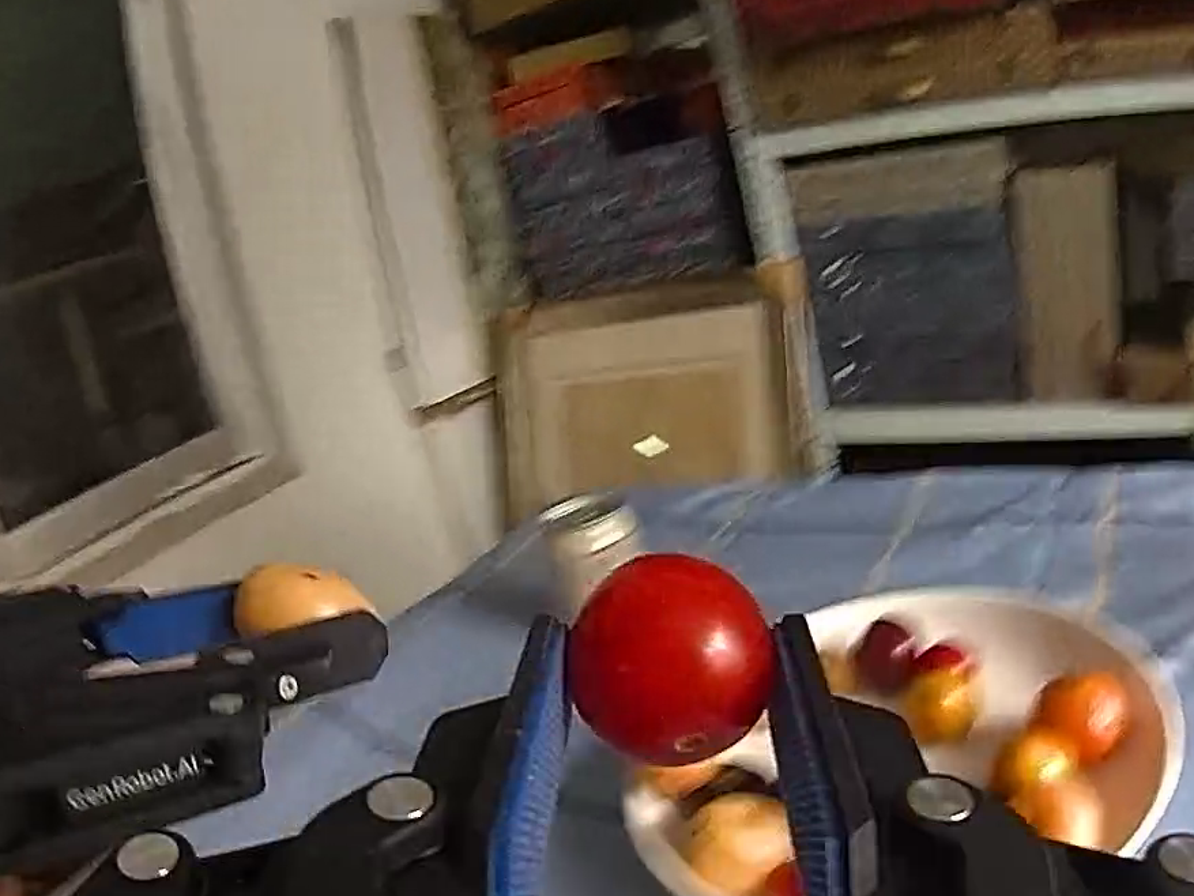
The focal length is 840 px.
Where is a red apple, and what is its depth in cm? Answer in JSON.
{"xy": [673, 659], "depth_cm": 11.0}
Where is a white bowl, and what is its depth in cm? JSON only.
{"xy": [1156, 697], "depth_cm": 33.0}
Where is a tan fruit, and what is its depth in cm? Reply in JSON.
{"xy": [298, 598], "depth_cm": 20.3}
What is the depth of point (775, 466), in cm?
149.3
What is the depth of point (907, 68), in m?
1.23
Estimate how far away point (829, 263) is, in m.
1.47
